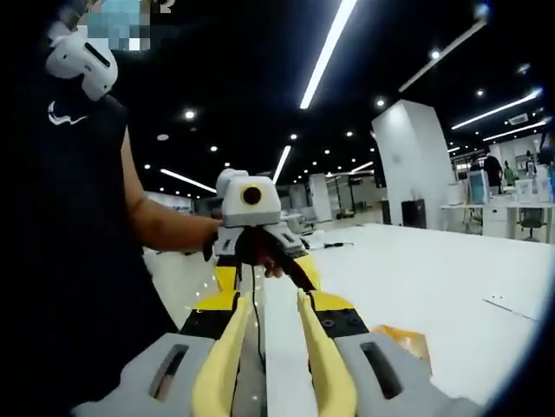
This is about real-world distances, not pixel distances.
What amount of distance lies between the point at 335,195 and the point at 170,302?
543.9 centimetres

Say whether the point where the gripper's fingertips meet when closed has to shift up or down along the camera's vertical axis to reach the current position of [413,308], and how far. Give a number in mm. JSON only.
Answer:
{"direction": "down", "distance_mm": 204}

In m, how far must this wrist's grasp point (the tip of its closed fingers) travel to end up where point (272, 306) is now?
0.505

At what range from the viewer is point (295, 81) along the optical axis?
2173 mm

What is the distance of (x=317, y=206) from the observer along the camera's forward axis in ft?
19.433

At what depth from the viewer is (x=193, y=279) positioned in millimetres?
3456

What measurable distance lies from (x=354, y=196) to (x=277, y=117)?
12.540ft

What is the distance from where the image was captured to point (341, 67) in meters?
1.816

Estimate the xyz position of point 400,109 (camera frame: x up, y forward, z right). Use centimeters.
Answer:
(170.2, 213.0, 207.3)

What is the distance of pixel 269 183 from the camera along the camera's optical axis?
232 mm

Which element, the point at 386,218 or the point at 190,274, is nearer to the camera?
the point at 386,218

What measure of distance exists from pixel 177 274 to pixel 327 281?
13.779ft

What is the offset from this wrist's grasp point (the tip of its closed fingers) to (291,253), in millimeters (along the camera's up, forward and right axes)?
(11, 70, 8)

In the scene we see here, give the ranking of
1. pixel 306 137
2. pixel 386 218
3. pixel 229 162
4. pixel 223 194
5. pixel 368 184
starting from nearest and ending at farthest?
pixel 223 194 < pixel 386 218 < pixel 306 137 < pixel 229 162 < pixel 368 184

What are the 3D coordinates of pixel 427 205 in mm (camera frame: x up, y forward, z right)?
(108, 2073, 2323)

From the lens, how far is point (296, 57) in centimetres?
169.9

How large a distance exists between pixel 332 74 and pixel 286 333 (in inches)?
114.06

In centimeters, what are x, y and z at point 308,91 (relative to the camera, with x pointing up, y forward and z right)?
(164.4, 208.0, 46.5)

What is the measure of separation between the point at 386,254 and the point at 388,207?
2.913 m

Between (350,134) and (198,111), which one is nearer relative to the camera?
(198,111)

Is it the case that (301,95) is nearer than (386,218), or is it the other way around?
(301,95)

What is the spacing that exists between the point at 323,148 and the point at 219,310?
5.152 metres

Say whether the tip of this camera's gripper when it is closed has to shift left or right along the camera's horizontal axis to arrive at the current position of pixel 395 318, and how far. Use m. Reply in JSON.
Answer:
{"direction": "right", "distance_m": 0.299}

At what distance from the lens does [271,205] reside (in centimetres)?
23.7

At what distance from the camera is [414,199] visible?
231.0cm

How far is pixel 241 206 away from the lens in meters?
0.228

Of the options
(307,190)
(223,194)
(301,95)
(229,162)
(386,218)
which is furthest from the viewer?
(307,190)
